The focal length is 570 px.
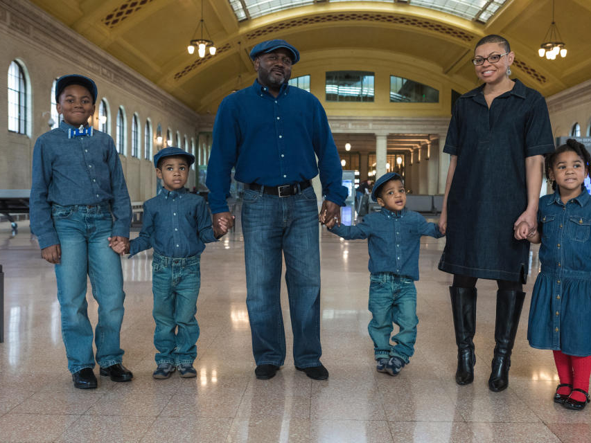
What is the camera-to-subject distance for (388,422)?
2621 millimetres

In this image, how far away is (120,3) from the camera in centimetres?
1864

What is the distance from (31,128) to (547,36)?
20136mm

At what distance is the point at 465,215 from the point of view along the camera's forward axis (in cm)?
314

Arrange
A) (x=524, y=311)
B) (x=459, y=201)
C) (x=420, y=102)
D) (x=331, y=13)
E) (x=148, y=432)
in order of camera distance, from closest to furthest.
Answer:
(x=148, y=432) → (x=459, y=201) → (x=524, y=311) → (x=331, y=13) → (x=420, y=102)

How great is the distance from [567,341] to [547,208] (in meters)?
0.70

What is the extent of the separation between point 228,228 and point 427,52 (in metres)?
33.0

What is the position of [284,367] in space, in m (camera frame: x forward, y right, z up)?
(3.51, -0.07, -0.90)

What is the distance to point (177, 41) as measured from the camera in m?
24.5

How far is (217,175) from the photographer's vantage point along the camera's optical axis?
329 centimetres

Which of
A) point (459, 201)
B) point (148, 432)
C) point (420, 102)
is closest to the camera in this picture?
point (148, 432)

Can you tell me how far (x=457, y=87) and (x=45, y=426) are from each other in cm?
3671

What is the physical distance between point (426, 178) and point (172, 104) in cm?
2076

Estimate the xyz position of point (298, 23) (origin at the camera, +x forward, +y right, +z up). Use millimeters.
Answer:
(28862, 144, 10049)

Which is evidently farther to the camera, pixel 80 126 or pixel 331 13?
pixel 331 13

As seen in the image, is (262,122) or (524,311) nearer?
(262,122)

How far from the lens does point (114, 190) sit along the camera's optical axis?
3345 millimetres

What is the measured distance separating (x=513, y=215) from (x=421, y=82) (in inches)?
1390

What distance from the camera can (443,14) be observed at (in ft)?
89.6

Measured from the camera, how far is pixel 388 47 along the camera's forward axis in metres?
34.7

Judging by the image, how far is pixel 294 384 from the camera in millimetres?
3171

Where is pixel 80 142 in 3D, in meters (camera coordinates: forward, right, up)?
(3.22, -1.21, 0.45)

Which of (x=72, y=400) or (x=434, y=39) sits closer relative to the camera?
(x=72, y=400)
